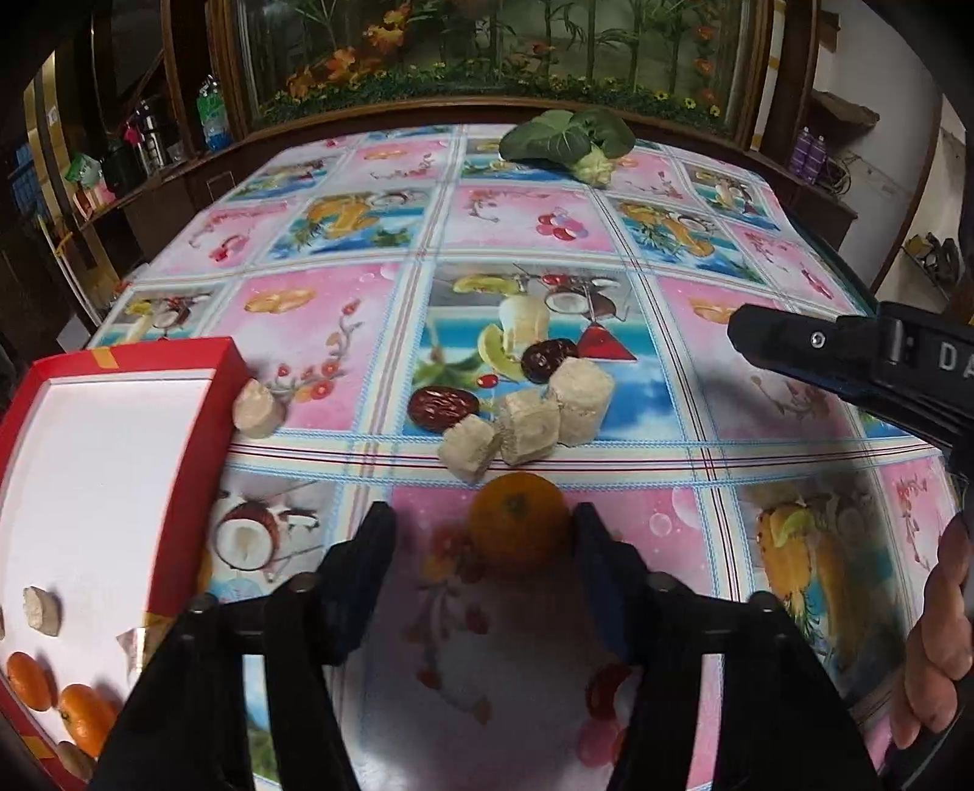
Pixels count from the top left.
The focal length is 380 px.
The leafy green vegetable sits 0.301 m from the camera.
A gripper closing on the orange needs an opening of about 0.031 m.
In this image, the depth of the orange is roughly 0.104 m.
